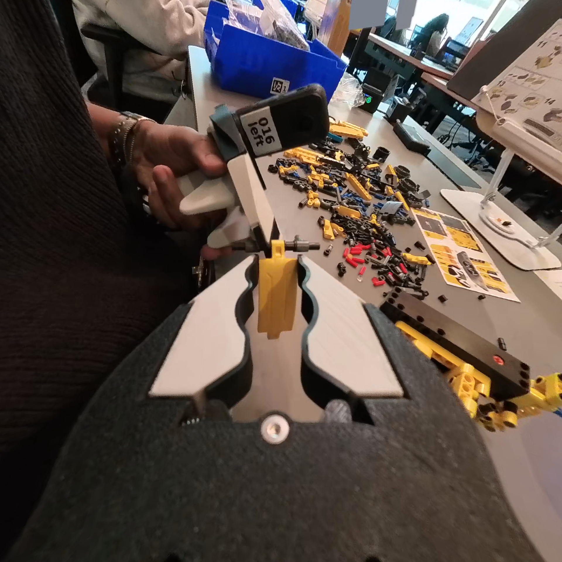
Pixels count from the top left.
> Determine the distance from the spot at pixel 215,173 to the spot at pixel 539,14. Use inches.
Around 25 in.
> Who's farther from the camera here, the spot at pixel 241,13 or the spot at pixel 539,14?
The spot at pixel 241,13.
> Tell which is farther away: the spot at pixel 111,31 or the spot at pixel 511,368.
The spot at pixel 111,31.
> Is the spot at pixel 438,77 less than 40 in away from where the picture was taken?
No.
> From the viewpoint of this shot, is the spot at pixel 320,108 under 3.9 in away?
No.
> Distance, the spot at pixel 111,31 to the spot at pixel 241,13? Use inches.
Around 20 in.
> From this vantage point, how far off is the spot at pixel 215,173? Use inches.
Around 7 in.
